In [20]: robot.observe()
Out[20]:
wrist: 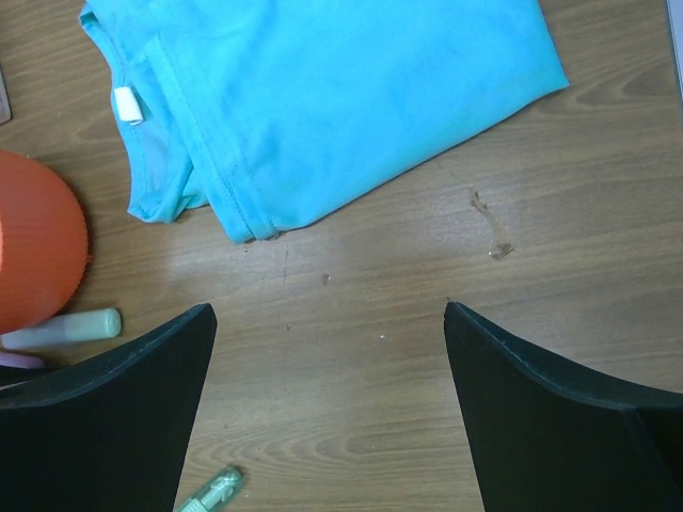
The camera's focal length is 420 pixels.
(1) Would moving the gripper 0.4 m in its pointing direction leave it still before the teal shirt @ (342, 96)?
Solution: no
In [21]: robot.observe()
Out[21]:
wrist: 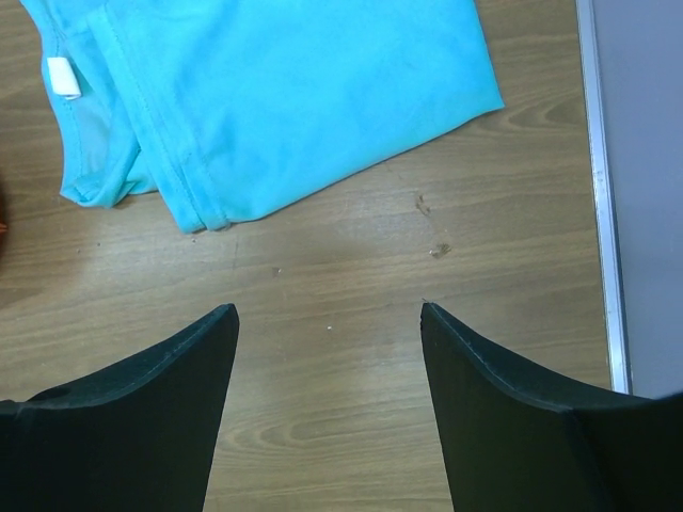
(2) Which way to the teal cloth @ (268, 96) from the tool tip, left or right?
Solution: left
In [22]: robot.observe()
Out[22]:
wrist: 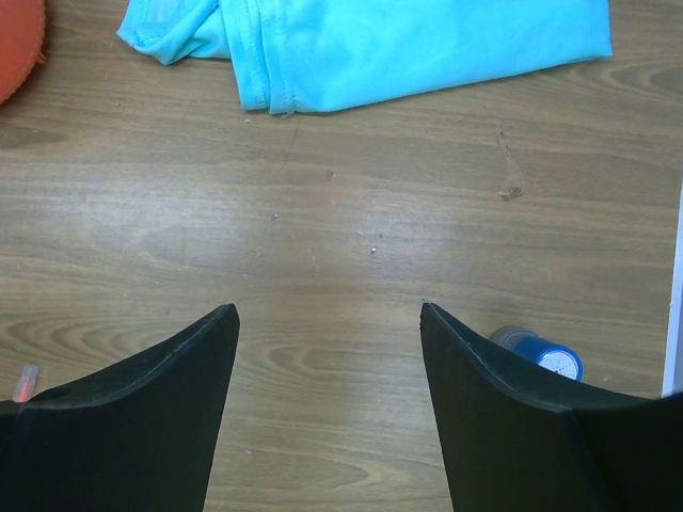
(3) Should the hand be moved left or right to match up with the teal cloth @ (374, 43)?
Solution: right
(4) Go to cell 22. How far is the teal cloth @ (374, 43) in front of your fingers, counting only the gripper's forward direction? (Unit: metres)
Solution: 0.20
